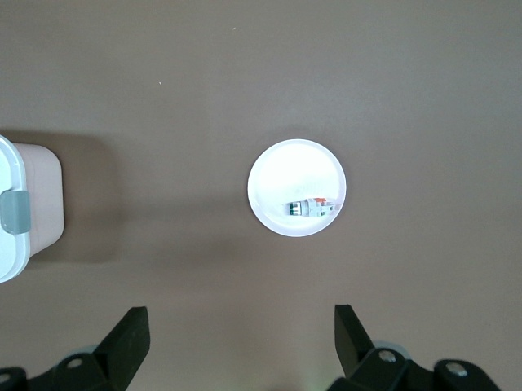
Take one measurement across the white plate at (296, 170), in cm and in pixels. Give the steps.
Actual size ≈ 18.3 cm
Edges: (274, 231), (318, 144)
Size in pixels = √((318 - 274)² + (231 - 144)²) = 97 px
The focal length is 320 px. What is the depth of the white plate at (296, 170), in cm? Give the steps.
Distance from the camera = focal length × actual size / size in pixels = 320 × 18.3 / 97 = 60.4 cm
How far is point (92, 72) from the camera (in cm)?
58.3
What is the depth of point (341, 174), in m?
0.59
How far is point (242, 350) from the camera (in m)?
0.66
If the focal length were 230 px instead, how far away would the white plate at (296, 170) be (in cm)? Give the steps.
Distance from the camera = focal length × actual size / size in pixels = 230 × 18.3 / 97 = 43.4 cm
